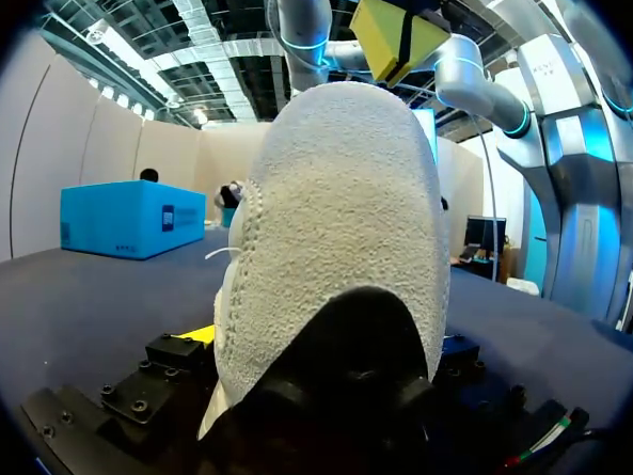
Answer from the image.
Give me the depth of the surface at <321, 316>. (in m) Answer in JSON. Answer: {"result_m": 0.058}
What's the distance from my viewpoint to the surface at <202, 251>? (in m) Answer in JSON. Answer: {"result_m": 0.456}
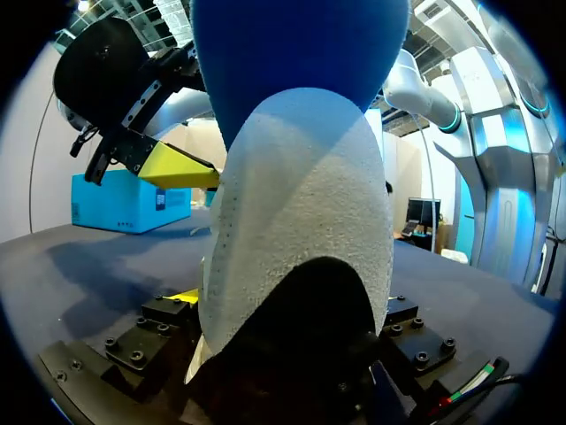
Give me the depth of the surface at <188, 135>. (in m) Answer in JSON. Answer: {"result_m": 2.290}
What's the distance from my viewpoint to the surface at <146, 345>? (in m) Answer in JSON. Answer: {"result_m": 0.043}
